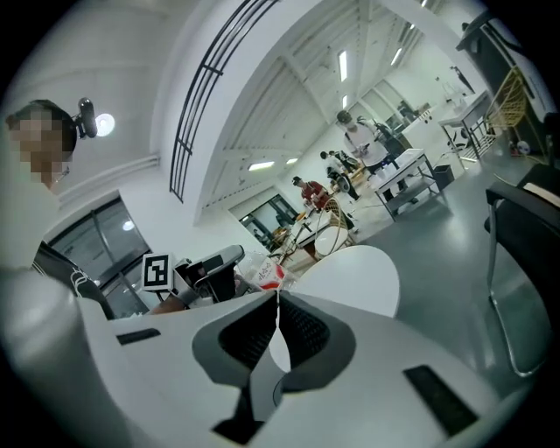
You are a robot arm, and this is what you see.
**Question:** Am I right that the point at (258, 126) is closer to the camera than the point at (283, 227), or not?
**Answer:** Yes.

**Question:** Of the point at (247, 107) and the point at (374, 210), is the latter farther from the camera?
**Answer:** Yes.

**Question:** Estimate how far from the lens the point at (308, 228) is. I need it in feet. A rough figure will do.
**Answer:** 6 ft.

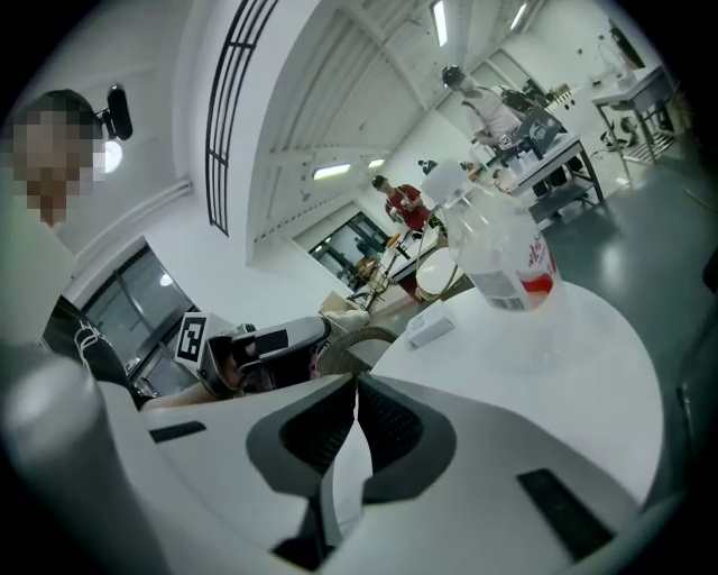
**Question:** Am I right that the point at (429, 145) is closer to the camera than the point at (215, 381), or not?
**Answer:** No.

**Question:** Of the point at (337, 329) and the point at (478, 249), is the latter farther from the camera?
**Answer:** No.

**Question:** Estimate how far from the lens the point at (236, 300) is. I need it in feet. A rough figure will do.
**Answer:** 9 ft.

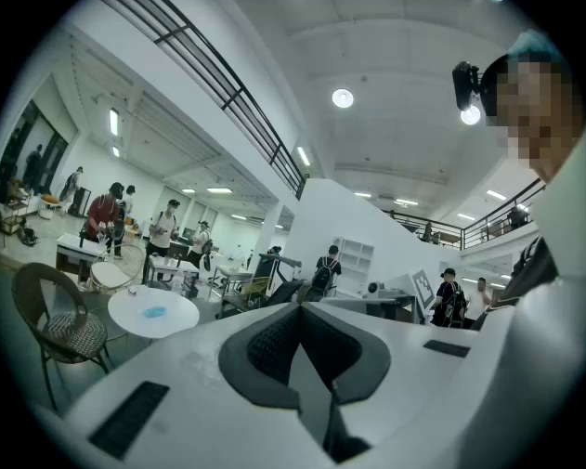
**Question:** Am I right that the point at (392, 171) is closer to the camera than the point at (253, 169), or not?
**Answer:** No.

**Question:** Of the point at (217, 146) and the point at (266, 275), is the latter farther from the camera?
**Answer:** Yes.

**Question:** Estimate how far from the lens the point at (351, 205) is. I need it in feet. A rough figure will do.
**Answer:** 11 ft.

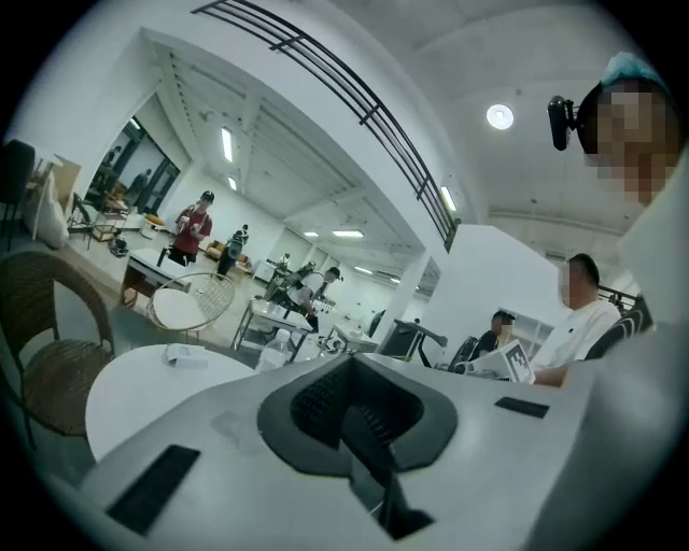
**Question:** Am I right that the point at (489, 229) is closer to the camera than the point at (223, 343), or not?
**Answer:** No.

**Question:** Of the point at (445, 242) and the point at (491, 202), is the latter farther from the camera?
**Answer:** Yes.

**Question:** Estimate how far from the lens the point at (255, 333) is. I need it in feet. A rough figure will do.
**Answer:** 5 ft.

